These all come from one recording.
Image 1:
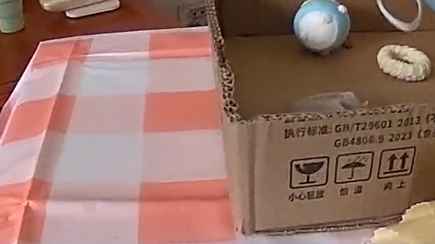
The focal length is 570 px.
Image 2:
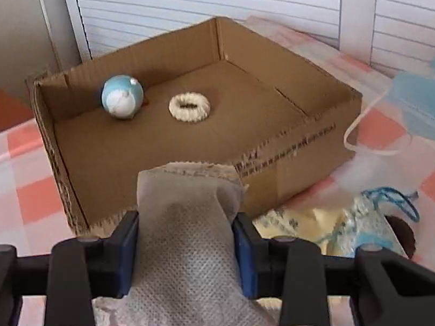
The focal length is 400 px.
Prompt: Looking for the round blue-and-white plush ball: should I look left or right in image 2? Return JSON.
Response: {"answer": "left"}

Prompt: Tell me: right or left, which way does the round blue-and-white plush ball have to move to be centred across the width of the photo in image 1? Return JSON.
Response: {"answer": "left"}

